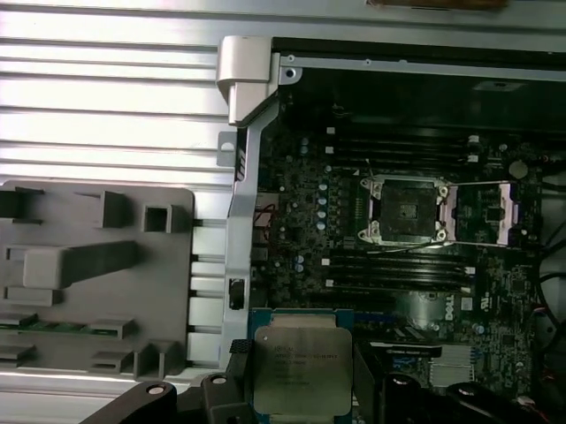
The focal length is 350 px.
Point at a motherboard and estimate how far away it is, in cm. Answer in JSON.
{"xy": [403, 227], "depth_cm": 37.0}
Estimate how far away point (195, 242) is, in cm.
39.5
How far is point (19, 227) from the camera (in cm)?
39.2
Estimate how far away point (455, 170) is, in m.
0.370
